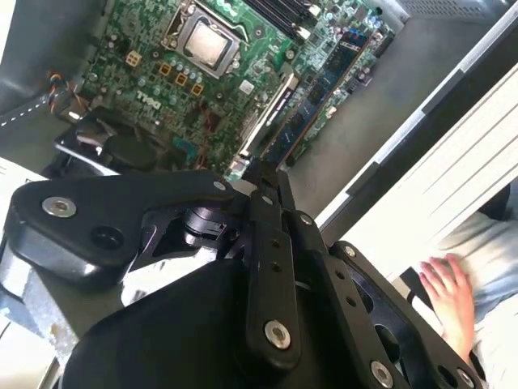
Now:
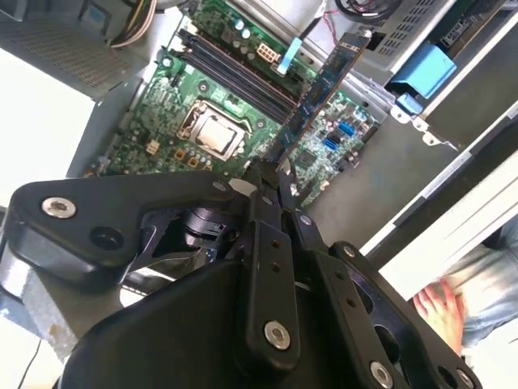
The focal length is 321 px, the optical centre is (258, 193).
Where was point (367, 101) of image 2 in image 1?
[381, 7]
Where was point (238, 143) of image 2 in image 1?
[233, 55]
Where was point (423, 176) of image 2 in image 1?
[456, 62]
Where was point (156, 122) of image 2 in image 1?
[137, 28]
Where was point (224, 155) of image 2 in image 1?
[217, 70]
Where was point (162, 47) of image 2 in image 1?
out of view
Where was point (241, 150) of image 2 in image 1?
[236, 65]
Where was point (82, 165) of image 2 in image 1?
[41, 46]
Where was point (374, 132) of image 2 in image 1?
[388, 44]
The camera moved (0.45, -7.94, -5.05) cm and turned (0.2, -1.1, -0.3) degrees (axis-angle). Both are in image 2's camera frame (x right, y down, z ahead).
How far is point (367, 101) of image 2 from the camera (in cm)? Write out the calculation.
Match in image 1: (381, 7)
Lens distortion: small
With the camera's turn undone = (381, 7) rotated by (-0.2, 1.1, 0.3) degrees = (389, 8)
Shift in y = 8 − 101 = -93 px
Pixels from centre = 8 − 193 = -185 px
Depth = (focal length × move down − pixels from centre × move ahead) ÷ shift = (321 × (-7.94) − (-185) × (-5.05)) ÷ (-93) = (-2548.74 − 934.25) ÷ (-93) = -3482.99 ÷ (-93) = 37.5 cm
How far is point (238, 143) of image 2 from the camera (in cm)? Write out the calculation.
Match in image 1: (233, 55)
Lens distortion: small
With the camera's turn undone = (233, 55) rotated by (-0.2, 1.1, 0.3) degrees = (240, 56)
Shift in y = 56 − 143 = -87 px
Pixels from centre = 56 − 193 = -137 px
Depth = (focal length × move down − pixels from centre × move ahead) ÷ shift = (321 × (-7.94) − (-137) × (-5.05)) ÷ (-87) = (-2548.74 − 691.85) ÷ (-87) = -3240.59 ÷ (-87) = 37.2 cm
